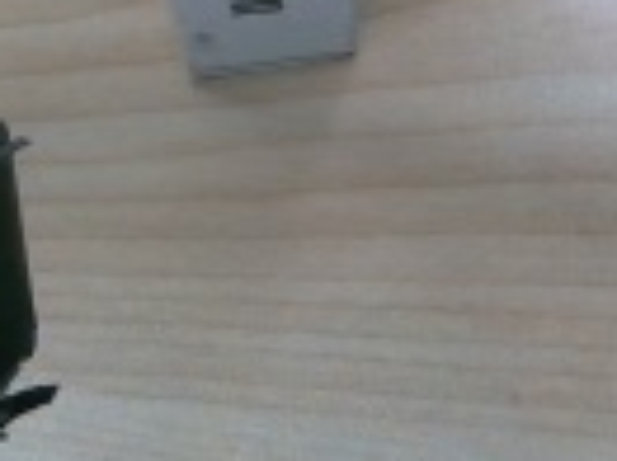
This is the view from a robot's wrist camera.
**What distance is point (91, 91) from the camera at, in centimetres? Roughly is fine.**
17 cm or so.

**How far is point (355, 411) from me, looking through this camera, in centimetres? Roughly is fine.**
Roughly 13 cm from the viewpoint.

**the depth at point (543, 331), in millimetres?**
Looks like 132 mm.

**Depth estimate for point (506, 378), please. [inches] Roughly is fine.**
5 in, roughly.

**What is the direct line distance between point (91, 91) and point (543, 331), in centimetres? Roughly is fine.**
That's roughly 8 cm.

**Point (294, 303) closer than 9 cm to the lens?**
nope

